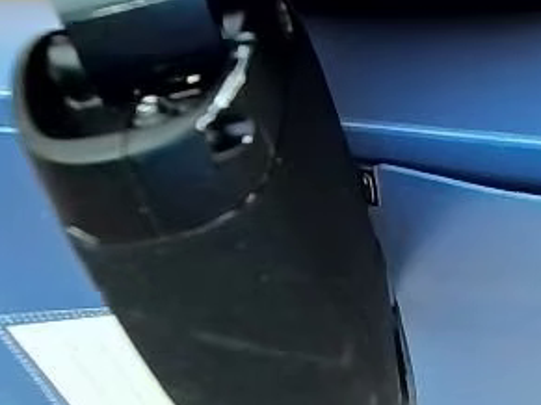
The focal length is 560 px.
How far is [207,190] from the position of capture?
2.30 inches

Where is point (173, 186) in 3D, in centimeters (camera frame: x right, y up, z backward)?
(-0.9, 0.2, -5.8)

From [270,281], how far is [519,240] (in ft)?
0.156

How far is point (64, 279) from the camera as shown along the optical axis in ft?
0.385

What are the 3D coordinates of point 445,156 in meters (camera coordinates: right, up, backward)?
(0.026, 0.007, -0.081)

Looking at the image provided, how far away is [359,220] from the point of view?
7.2cm

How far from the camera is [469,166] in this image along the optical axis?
0.266 ft

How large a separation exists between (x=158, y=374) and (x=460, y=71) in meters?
0.062

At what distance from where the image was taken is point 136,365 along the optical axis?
138 millimetres

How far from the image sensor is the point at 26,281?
0.120m

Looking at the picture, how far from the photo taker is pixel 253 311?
6.8 centimetres

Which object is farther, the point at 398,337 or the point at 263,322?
the point at 398,337

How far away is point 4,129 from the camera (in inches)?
3.67

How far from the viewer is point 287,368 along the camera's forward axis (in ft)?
0.248

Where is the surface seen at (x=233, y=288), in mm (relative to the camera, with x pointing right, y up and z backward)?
(-4, -10, -66)

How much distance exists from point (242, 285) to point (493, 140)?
0.135ft

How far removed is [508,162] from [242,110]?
4.4cm

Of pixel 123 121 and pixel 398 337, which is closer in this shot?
pixel 123 121

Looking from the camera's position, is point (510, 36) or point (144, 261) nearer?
point (144, 261)
